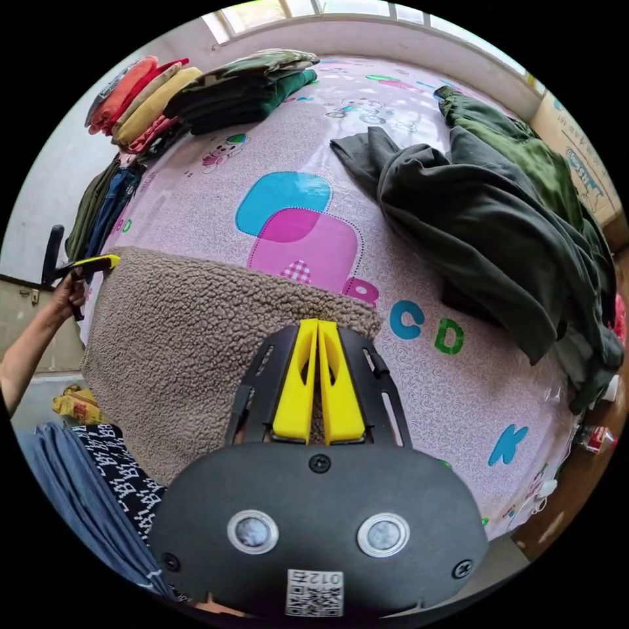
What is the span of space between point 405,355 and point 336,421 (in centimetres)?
15.2

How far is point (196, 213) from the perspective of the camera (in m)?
0.24

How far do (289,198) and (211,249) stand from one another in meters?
0.13

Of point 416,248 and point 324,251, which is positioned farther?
point 324,251

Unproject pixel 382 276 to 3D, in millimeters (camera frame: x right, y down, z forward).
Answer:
(73, -50, 195)

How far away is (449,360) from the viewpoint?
178 millimetres

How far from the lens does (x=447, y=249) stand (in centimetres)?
12.9

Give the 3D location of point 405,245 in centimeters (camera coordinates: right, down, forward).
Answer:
(10.6, -9.1, 19.5)

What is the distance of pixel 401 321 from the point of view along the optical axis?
0.19 m

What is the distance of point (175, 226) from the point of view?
0.24m

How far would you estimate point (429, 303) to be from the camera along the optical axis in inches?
7.31

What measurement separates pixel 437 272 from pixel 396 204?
0.319ft

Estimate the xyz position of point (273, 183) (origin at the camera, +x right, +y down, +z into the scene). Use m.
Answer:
(-0.065, -0.206, 0.226)

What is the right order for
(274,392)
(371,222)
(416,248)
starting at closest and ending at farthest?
(274,392) → (416,248) → (371,222)

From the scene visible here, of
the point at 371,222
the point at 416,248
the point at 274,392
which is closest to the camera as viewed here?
the point at 274,392

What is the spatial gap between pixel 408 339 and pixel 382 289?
0.200ft

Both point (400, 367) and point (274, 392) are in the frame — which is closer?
point (274, 392)

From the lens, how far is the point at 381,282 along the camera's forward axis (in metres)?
0.20

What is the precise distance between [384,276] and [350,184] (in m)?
0.14

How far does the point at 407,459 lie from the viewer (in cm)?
4.3

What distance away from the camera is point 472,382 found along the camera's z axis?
171mm

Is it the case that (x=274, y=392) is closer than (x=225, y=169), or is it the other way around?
(x=274, y=392)

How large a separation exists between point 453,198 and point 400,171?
0.05 meters
